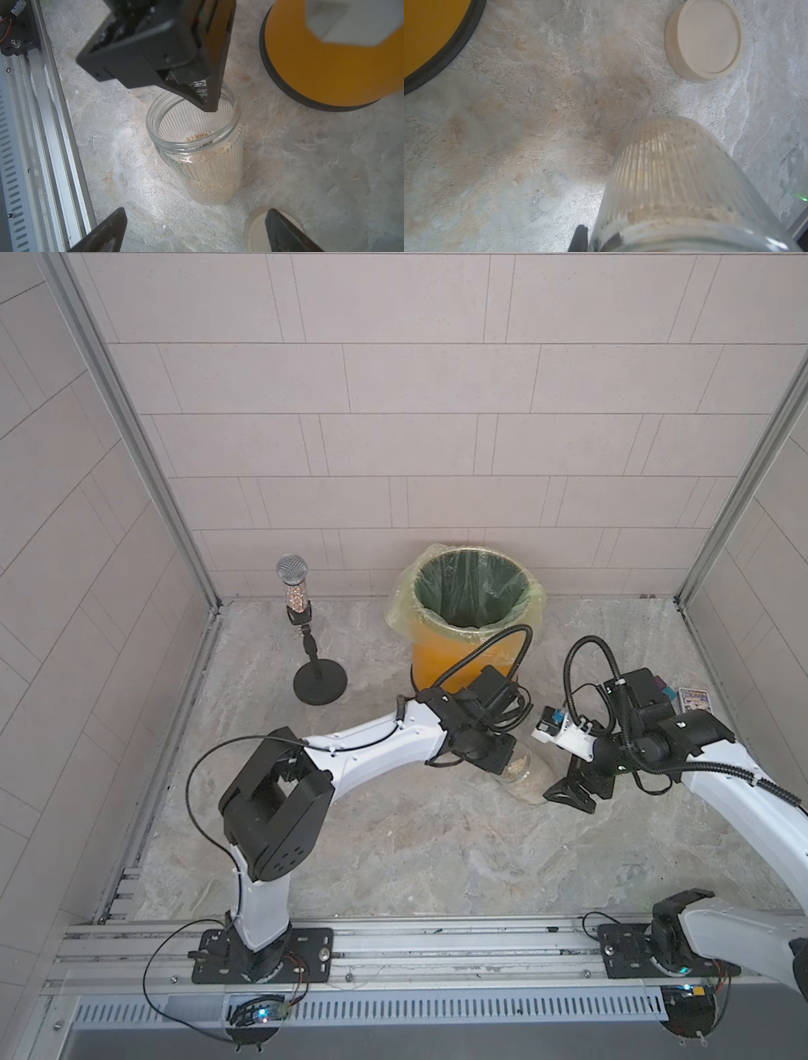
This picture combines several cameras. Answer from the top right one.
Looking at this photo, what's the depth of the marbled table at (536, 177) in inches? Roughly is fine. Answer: 7 in, roughly.
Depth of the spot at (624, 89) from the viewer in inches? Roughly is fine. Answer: Roughly 7 in from the viewpoint.
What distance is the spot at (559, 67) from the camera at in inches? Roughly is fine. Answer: Looks like 7 in.
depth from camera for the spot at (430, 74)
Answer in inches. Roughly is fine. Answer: Somewhere near 5 in.
